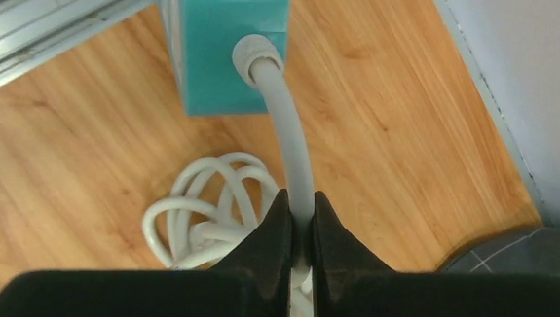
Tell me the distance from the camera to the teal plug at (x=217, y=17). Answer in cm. 14.1 centimetres.
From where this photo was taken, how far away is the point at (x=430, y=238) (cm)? 32.9 centimetres.
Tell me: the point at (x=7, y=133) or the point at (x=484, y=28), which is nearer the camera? The point at (x=7, y=133).
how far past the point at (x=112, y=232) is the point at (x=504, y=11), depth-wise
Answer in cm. 4.4 centimetres.
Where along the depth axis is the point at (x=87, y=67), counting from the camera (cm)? 24.8 centimetres.
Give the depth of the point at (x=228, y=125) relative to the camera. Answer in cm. 27.5 centimetres.
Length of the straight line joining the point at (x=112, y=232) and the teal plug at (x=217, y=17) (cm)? 16.6 centimetres.
